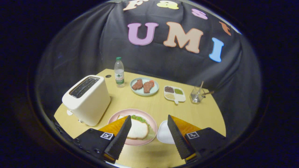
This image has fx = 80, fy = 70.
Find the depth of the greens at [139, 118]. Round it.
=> 32 cm
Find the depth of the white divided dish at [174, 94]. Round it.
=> 51 cm
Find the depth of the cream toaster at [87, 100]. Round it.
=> 19 cm
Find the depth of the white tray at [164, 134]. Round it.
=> 27 cm
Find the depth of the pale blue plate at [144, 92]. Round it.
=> 50 cm
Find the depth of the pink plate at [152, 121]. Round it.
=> 30 cm
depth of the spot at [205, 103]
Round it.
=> 48 cm
